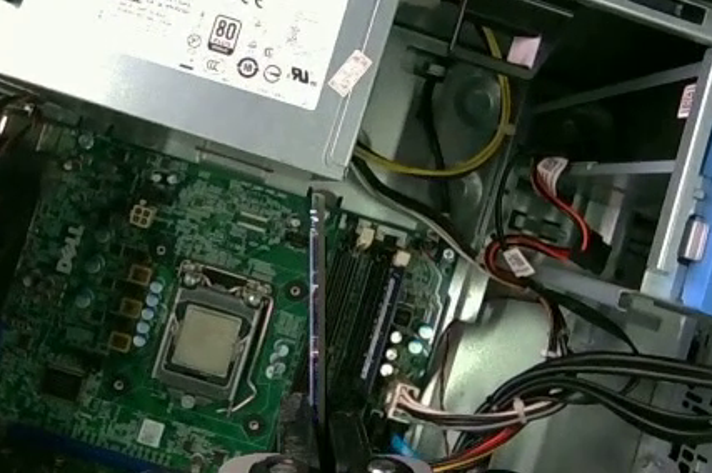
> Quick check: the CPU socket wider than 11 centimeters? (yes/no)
no
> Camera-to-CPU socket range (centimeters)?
34.9 centimeters
